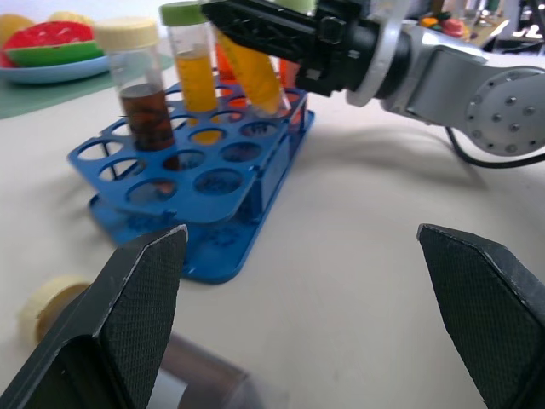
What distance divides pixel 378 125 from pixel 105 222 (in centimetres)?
26.6

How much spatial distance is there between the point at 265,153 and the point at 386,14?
12.2cm

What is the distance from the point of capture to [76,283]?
155mm

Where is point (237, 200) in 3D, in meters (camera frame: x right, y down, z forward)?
(-0.019, -0.002, 0.176)

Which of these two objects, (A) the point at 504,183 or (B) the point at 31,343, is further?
(A) the point at 504,183

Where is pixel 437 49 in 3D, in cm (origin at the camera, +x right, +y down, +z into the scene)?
(10.8, -10.3, 22.1)

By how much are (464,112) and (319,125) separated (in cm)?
14.3

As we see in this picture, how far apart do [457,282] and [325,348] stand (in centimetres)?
9.1

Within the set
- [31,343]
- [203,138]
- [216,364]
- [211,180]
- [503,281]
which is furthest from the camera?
[203,138]

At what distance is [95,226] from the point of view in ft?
0.77

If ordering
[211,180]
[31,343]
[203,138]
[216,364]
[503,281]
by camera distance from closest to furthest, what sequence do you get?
1. [503,281]
2. [216,364]
3. [31,343]
4. [211,180]
5. [203,138]

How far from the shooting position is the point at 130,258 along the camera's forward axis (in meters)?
0.07

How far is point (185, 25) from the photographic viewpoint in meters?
0.23

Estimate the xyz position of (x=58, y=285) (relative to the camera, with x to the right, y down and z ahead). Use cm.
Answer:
(-9.9, 3.7, 15.3)

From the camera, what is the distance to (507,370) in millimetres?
64

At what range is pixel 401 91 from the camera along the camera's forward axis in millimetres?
240

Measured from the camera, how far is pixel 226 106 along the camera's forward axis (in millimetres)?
283

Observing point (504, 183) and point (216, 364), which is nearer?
point (216, 364)

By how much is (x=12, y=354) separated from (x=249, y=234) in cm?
13.5

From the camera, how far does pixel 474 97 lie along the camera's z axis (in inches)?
8.90

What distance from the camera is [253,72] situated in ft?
0.80

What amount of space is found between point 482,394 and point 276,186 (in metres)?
0.19
